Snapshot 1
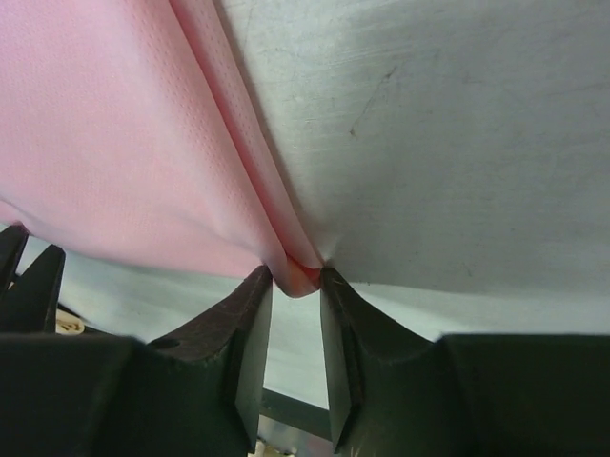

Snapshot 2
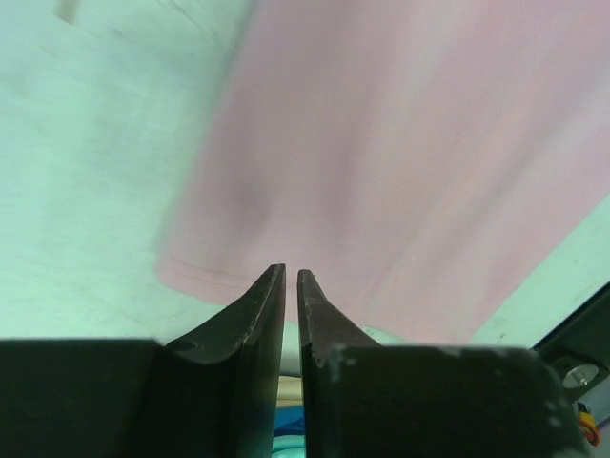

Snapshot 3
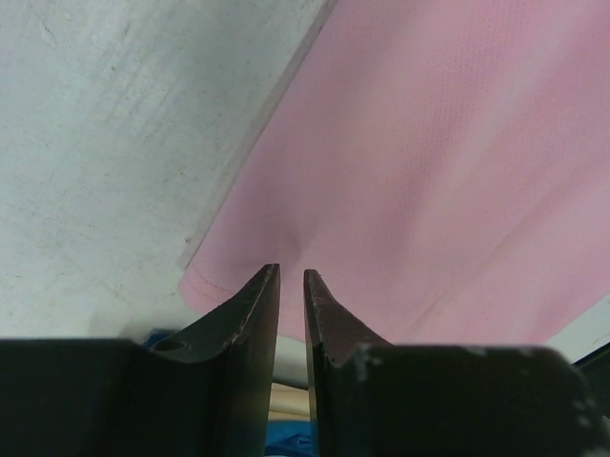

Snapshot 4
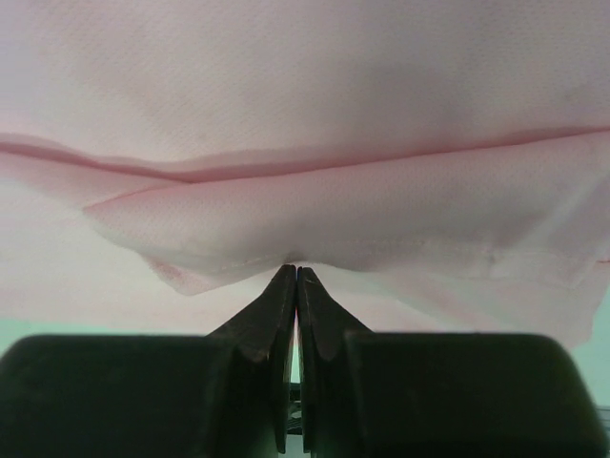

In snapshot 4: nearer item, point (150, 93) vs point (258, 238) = point (150, 93)
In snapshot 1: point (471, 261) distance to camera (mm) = 111
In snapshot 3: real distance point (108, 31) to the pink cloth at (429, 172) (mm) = 127
